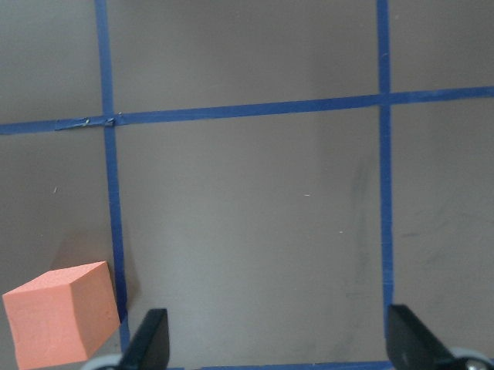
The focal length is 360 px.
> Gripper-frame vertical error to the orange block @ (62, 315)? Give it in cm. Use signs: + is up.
-5.3
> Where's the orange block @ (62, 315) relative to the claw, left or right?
left
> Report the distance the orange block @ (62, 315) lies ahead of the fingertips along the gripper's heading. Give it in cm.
10.7
